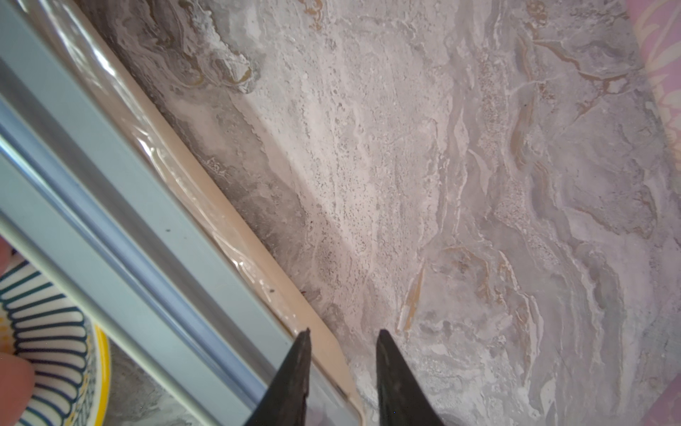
Answer this for the image: pixel column 323, row 181 closer to the camera than pixel column 451, row 337? Write 1 for yes and 0 for no. 1
what is distance of pixel column 193, row 128 to the camera
(in mm) Tell me briefly. Maybe 142 millimeters.
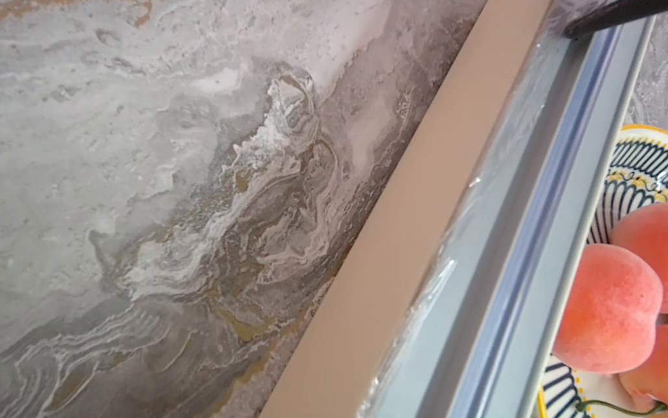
Answer this for the image: pixel column 230, row 29 closer to the camera than pixel column 237, row 402? Write 1 for yes and 0 for no. 0
what is distance of pixel column 76, row 303 to the camera
(in mm) Tell me briefly. Maybe 130 millimeters.
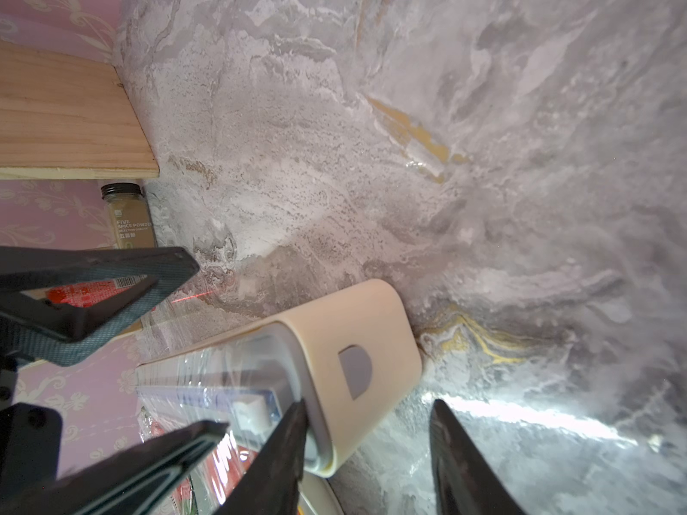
Answer this for the image: pixel column 230, row 85 closer to the camera than pixel column 523, row 396? Write 1 for yes and 0 for no. 0
what is distance of pixel column 499, row 434 to the camera
(in mm) Tell me briefly. Maybe 113 millimeters.
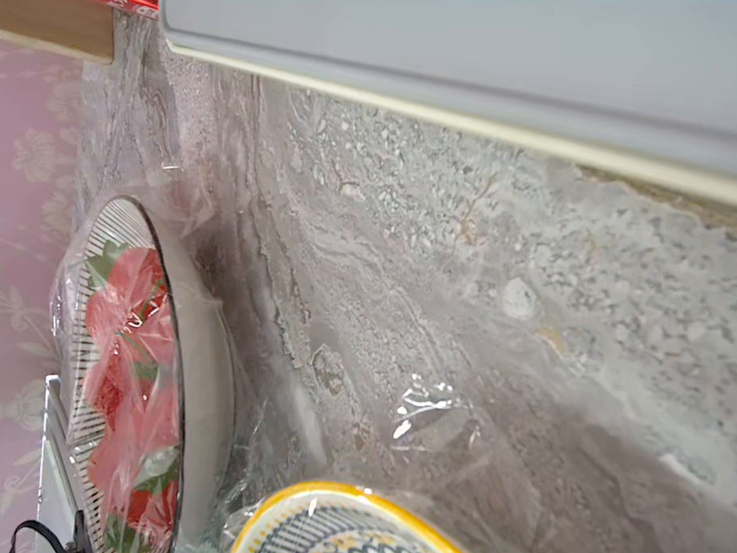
Answer this for the image: pixel column 246, row 152 closer to the camera than pixel column 622, row 309? Write 1 for yes and 0 for no. 0
what is distance of pixel column 119, row 409 to the camera
(in mm) Tell me briefly. Maybe 271 millimeters.
